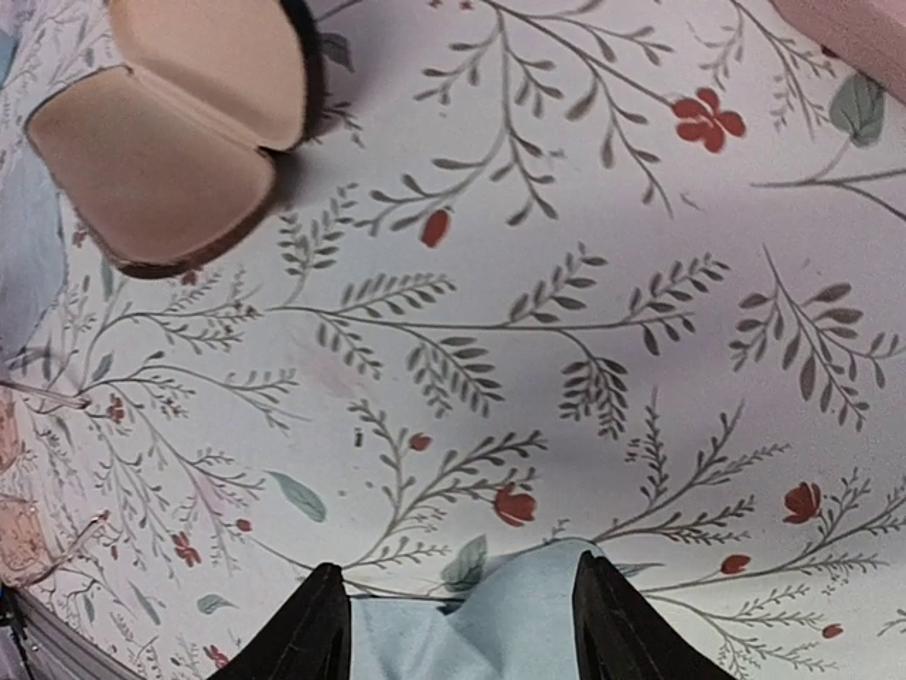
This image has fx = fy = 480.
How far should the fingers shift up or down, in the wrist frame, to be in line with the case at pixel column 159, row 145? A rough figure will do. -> Up 89 mm.
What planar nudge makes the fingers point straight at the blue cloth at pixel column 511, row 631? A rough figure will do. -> Right 16 mm, down 51 mm.
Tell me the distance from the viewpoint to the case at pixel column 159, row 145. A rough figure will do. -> 142 mm.
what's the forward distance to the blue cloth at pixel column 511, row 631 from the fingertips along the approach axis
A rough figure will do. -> 17 mm.
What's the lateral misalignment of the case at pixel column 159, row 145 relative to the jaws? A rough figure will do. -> Left 108 mm.
